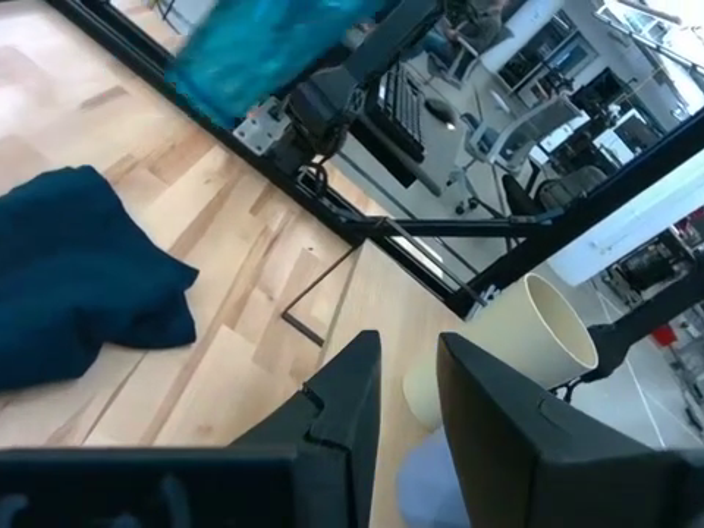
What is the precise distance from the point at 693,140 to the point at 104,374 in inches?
28.87

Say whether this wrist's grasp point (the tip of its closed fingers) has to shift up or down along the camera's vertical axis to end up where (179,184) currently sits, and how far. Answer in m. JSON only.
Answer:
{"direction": "up", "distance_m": 0.119}

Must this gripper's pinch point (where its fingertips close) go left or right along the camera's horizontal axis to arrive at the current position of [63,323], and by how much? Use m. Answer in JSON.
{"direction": "left", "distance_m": 0.237}

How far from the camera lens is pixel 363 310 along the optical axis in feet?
1.433

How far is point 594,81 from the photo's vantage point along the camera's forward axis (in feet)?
12.903

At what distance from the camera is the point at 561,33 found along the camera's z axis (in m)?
3.967

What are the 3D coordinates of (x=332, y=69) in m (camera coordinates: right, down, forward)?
(-0.025, -0.248, 0.609)

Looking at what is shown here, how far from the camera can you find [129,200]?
52.5 cm

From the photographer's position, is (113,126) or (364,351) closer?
(364,351)

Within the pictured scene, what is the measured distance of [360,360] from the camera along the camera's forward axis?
0.087 m

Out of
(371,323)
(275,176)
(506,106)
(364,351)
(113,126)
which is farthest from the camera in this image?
(506,106)

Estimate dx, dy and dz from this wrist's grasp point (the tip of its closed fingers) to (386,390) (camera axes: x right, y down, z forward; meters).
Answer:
(0.016, 0.087, 0.290)

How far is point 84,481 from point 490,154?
166.81 inches

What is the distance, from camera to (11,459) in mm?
35

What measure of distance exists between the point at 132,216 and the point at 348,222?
0.334m

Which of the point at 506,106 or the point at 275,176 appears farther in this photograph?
the point at 506,106

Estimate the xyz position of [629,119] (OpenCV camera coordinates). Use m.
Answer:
(2.217, -1.151, 3.694)

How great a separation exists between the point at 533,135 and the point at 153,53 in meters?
3.654

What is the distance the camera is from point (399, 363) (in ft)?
1.409

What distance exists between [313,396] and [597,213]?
2.327 ft

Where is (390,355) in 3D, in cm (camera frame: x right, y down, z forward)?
(3.5, 8.3, 42.8)

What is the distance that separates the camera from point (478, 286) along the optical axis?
778 mm

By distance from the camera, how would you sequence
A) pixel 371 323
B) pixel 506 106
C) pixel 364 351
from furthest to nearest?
pixel 506 106 > pixel 371 323 > pixel 364 351

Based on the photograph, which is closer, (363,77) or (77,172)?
(77,172)

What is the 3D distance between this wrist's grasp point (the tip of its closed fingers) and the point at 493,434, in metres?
0.040

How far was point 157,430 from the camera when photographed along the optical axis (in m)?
0.412

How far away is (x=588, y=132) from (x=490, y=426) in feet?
13.872
